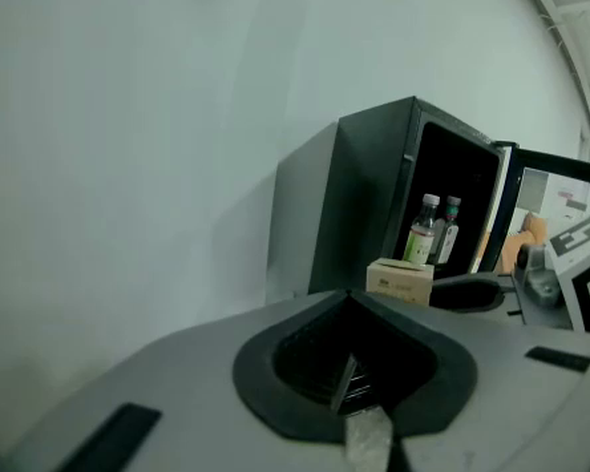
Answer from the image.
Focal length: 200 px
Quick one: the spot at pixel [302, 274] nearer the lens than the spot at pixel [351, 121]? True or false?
False.
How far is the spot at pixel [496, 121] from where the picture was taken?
~61.6 centimetres.
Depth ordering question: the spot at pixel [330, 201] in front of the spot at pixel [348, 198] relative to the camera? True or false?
False.
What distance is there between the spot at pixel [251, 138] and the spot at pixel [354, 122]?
~27.3 centimetres.
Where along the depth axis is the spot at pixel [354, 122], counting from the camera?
~45.1 centimetres.
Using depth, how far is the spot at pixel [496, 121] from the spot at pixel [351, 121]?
~97.6 centimetres.
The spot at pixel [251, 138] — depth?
~48.9 centimetres.
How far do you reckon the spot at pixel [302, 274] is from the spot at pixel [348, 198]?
~39.5 centimetres.
